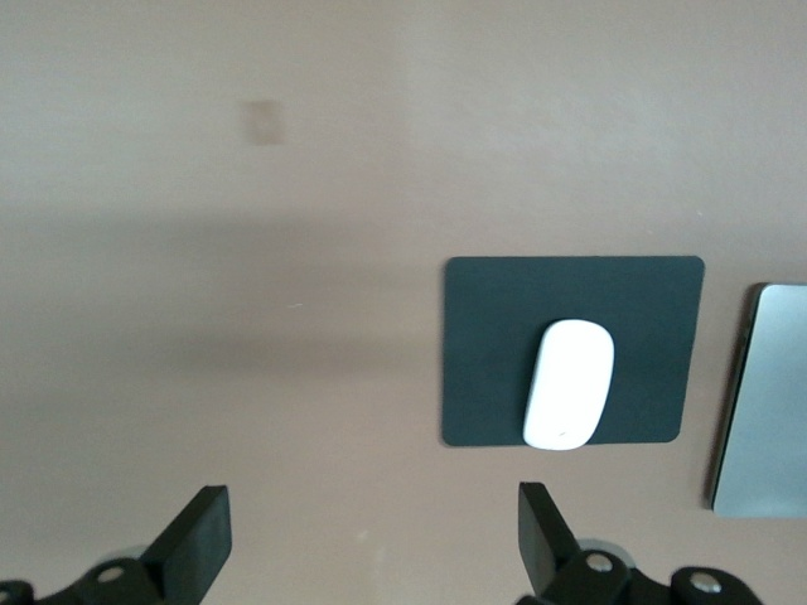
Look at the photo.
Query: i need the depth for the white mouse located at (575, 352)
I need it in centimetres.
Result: Roughly 37.7 cm from the viewpoint.
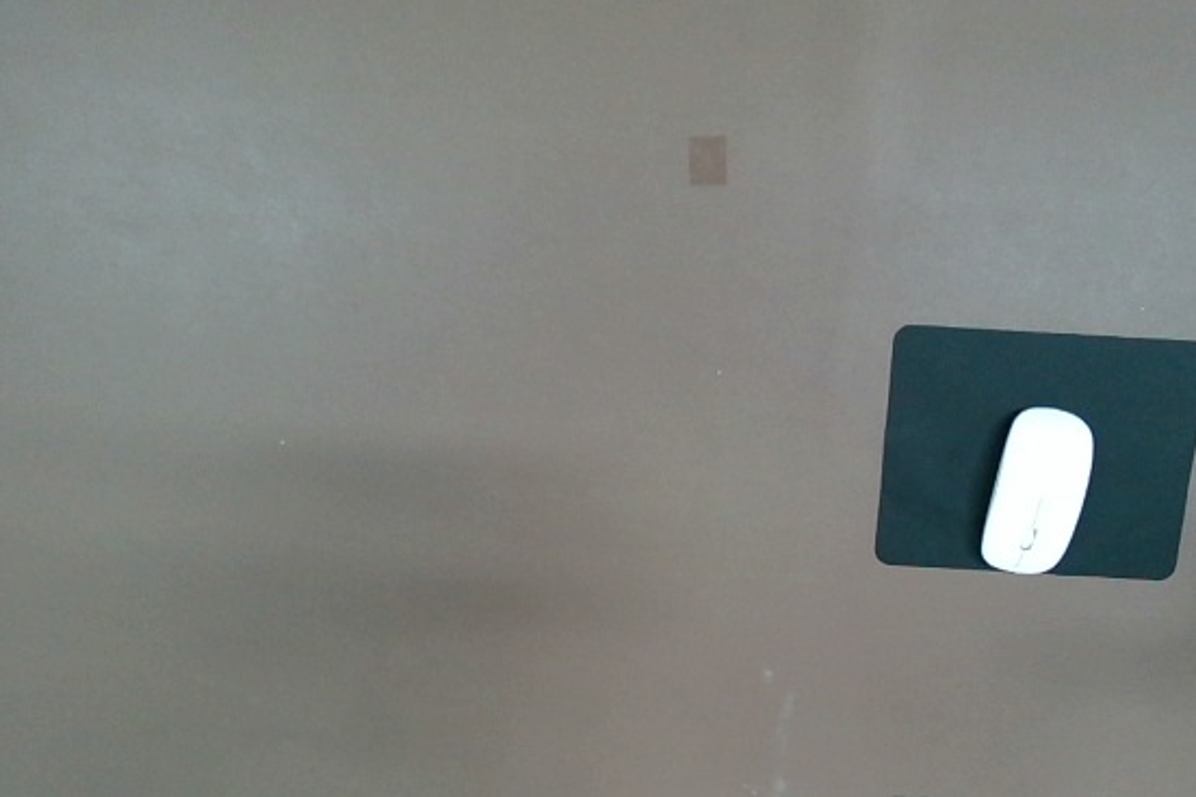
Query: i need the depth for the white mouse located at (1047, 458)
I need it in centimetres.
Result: Roughly 54.3 cm from the viewpoint.
